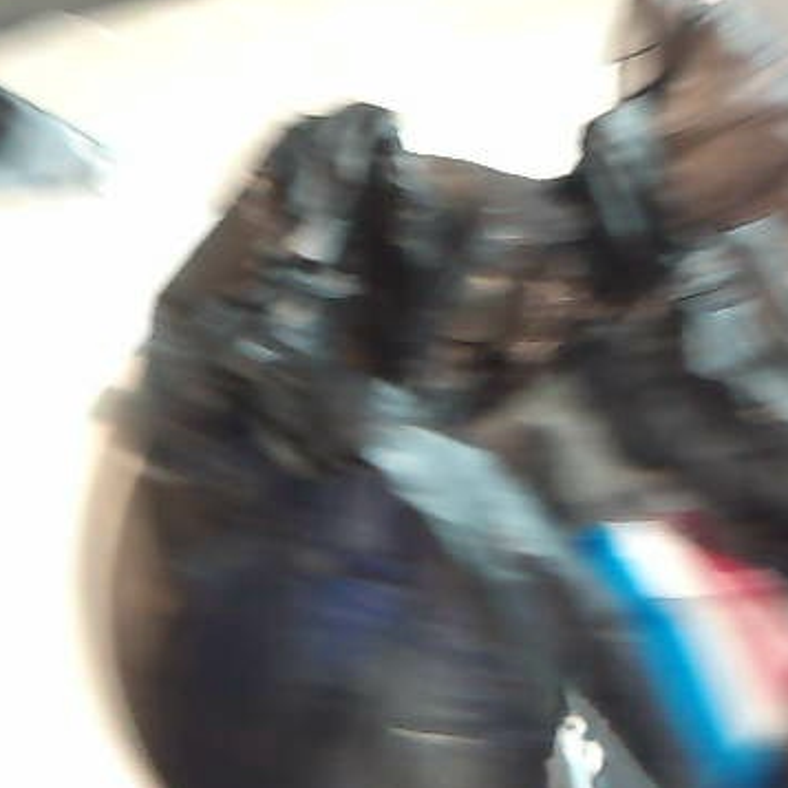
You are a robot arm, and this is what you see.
side-to-side offset of the black garbage bag at (431, 371) from fingertips
(Unit: cm) Answer in JSON. Count right as positive.
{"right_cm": 2.3}
I need the approach-axis distance from the fingertips to the black garbage bag at (431, 371). (Unit: cm) Answer in JSON.
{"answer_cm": 12.4}
